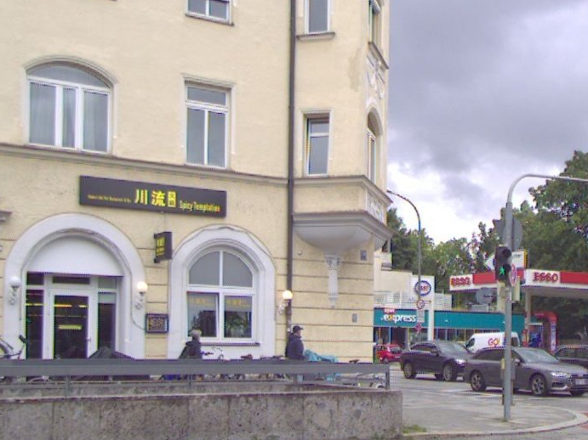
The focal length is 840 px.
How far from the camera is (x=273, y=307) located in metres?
21.1

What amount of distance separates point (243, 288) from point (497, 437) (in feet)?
32.4

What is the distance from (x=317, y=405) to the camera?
12.1 metres

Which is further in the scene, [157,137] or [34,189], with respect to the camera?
[157,137]

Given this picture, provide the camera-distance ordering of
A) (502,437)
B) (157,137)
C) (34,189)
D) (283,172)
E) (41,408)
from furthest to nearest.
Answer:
(283,172) > (157,137) > (34,189) > (502,437) > (41,408)

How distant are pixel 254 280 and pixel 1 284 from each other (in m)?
5.98

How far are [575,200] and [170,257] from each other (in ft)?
208

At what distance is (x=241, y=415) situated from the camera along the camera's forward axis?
11484 millimetres

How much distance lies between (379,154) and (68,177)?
9088mm

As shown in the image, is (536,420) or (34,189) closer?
(536,420)

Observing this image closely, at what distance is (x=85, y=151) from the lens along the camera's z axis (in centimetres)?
1933

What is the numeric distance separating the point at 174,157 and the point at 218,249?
236cm

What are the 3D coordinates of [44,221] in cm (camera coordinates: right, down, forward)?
(-543, 7, 1877)

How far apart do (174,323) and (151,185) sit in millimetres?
3133

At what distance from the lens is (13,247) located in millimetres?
18430

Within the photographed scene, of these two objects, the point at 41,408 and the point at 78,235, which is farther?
the point at 78,235

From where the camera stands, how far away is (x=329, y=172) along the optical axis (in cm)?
2130

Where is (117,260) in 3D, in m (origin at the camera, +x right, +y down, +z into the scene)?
(-4.07, 0.92, 19.60)

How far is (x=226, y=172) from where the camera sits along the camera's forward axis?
68.5 feet

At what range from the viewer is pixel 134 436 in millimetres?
10801

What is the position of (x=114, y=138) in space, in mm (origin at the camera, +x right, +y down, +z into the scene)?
(-4065, -1743, 19752)

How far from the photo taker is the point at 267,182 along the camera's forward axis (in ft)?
70.3

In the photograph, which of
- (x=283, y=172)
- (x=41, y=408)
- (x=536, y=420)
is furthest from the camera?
(x=283, y=172)
